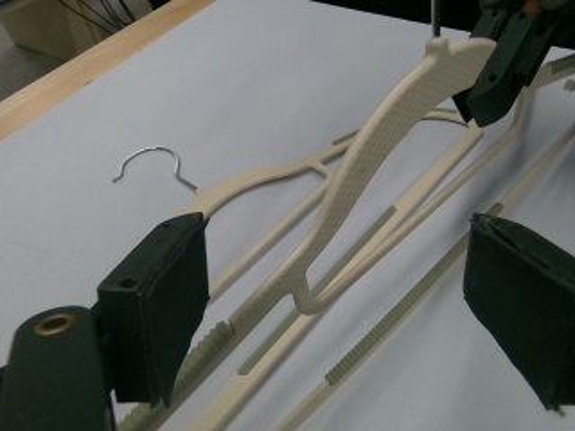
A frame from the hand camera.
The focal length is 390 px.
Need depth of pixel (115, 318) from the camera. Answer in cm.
6.9 cm.
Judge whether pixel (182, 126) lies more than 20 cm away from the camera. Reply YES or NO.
YES
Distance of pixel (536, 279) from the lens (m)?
0.073 m from the camera.
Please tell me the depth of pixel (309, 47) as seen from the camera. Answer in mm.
427 mm, roughly.
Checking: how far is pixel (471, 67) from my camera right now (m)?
Depth: 0.139 m.
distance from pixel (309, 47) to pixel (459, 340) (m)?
~0.339 m
